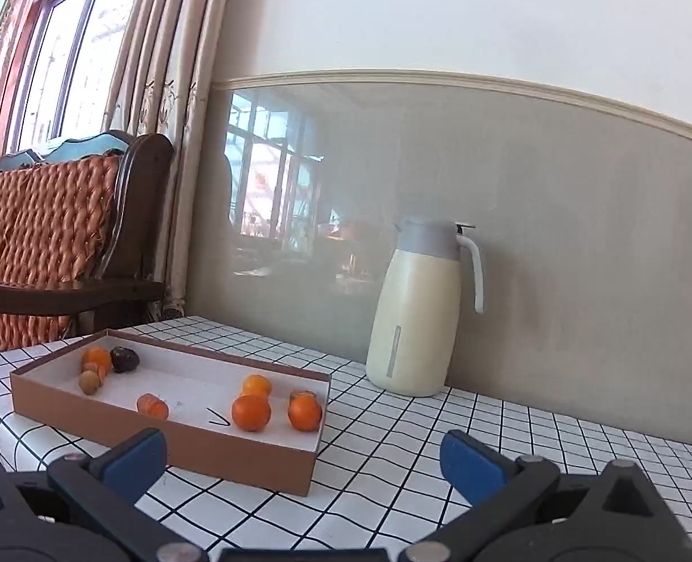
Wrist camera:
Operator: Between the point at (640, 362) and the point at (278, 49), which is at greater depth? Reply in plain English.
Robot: Between the point at (640, 362) and the point at (278, 49), the one lying at greater depth is the point at (278, 49).
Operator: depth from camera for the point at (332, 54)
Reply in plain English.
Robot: The range from the camera to the point at (332, 54) is 83.3 cm.
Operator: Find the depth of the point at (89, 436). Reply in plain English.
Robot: The z-distance from the camera to the point at (89, 436) is 33.3 cm.
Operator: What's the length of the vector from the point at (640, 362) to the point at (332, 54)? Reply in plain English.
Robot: The segment joining the point at (640, 362) and the point at (332, 54) has a length of 85.4 cm.
